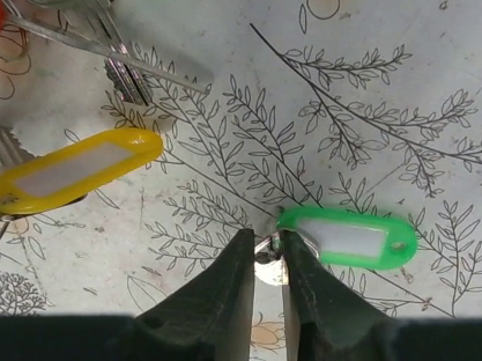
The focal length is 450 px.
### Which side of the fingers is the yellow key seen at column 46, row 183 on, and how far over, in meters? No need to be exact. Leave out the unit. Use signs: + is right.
-0.05

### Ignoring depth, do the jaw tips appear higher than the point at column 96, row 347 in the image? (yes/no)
yes

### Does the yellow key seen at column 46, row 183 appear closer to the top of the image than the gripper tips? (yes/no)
yes

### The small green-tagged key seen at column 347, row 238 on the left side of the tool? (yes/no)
no

